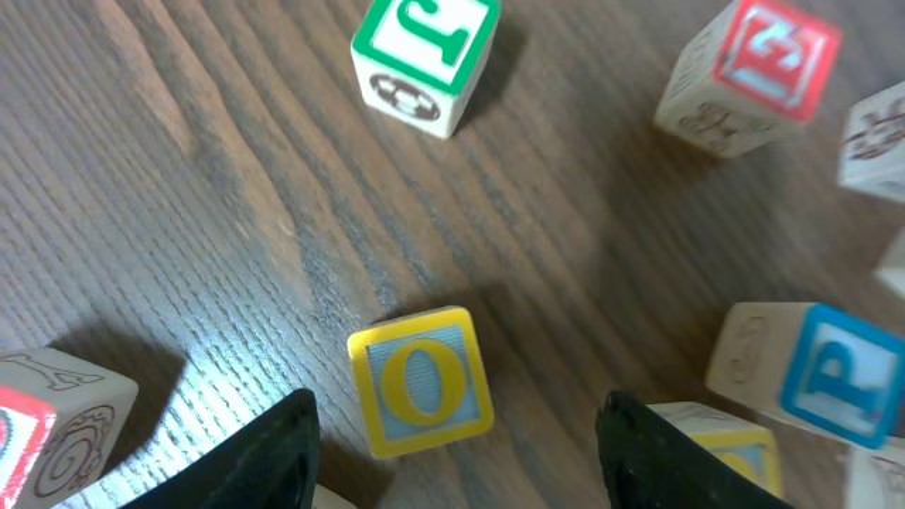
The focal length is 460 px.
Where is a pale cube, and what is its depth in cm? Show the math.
Location: (806, 362)
Endpoints: (792, 422), (831, 309)
Span in the image = √((831 - 792)² + (422 - 309)²) = 120 px
Real span ≈ 3.1 cm
Depth = focal length · real span / span in the image = 460 · 3.1 / 120 = 11.9 cm
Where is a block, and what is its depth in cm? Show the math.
Location: (416, 354)
Endpoints: (405, 317), (435, 446)
Span in the image = √((435 - 405)² + (446 - 317)²) = 132 px
Real span ≈ 3.0 cm
Depth = focal length · real span / span in the image = 460 · 3.0 / 132 = 10.5 cm
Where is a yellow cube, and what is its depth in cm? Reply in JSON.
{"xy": [737, 440], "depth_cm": 11.1}
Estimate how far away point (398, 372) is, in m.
0.106
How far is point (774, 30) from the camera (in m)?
0.123
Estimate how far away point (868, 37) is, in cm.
15.9
